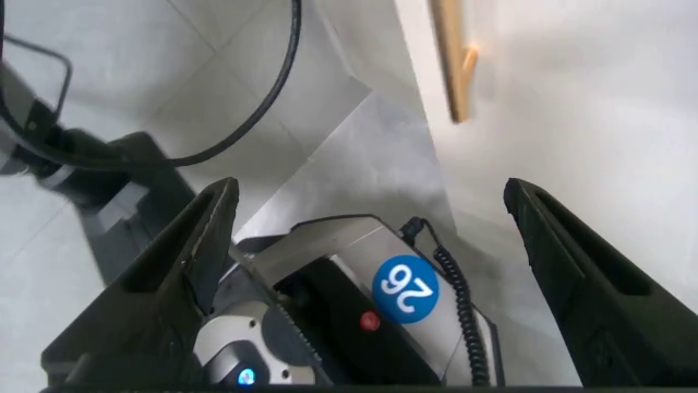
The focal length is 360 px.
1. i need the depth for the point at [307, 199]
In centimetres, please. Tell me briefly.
Maybe 94.3 centimetres.
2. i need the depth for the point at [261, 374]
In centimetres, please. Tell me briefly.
Maybe 51.1 centimetres.
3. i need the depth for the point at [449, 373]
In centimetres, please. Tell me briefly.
Maybe 66.7 centimetres.
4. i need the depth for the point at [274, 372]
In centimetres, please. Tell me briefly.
Maybe 51.4 centimetres.
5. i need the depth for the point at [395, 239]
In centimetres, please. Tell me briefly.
Maybe 78.6 centimetres.
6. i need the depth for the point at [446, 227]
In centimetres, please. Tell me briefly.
Maybe 78.3 centimetres.
